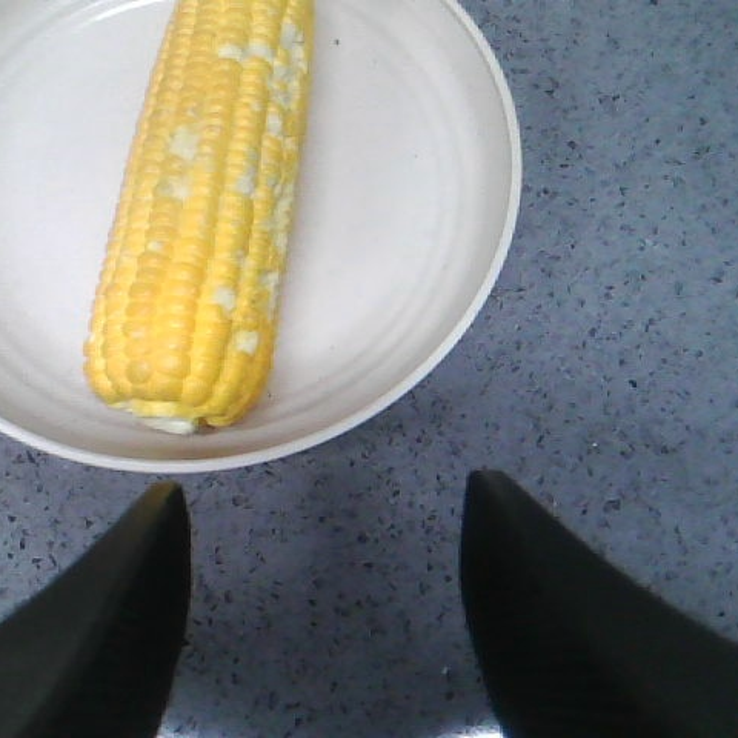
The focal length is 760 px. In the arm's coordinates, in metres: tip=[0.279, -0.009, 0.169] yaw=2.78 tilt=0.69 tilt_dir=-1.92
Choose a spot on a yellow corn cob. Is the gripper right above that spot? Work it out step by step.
Yellow corn cob: pixel (182, 331)
Spot straight below the gripper: (317, 547)
Error right in the picture: about -0.034 m
Error up in the picture: about 0.047 m
Picture right, in the arm's axes = (cos(yaw), sin(yaw)) = (cos(2.78), sin(2.78)) = (-0.935, 0.354)
Picture up, in the arm's axes = (-sin(yaw), cos(yaw)) = (-0.354, -0.935)
Move = error right * picture right + error up * picture up = -0.034 * (-0.935, 0.354) + 0.047 * (-0.354, -0.935) = (0.015, -0.056) m
Target = tip + move = (0.279, -0.009) + (0.015, -0.056) = (0.294, -0.065) m
Distance to move = sqrt(0.015^2 + (-0.056)^2) = 0.058 m
Lined up (within 0.02 m)? 0.058 >= 0.02, so no
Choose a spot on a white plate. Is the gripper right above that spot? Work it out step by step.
White plate: pixel (0, 129)
Spot straight below the gripper: (317, 547)
Error right in the picture: about -0.105 m
Error up in the picture: about 0.129 m
Picture right, in the arm's axes = (cos(yaw), sin(yaw)) = (cos(2.78), sin(2.78)) = (-0.935, 0.354)
Picture up, in the arm's axes = (-sin(yaw), cos(yaw)) = (-0.354, -0.935)
Move = error right * picture right + error up * picture up = -0.105 * (-0.935, 0.354) + 0.129 * (-0.354, -0.935) = (0.053, -0.158) m
Target = tip + move = (0.279, -0.009) + (0.053, -0.158) = (0.332, -0.167) m
Distance to move = sqrt(0.053^2 + (-0.158)^2) = 0.167 m
Lined up (within 0.02 m)? 0.167 >= 0.02, so no
